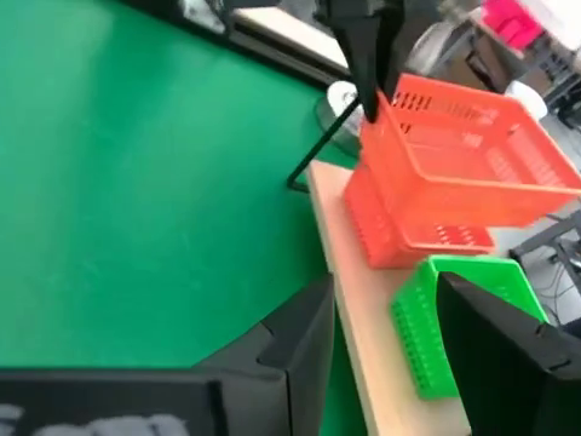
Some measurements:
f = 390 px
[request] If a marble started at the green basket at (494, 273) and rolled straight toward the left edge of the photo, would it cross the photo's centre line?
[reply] Yes
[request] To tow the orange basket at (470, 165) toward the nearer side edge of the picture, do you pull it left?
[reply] No
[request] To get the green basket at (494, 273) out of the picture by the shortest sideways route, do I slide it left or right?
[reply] Right
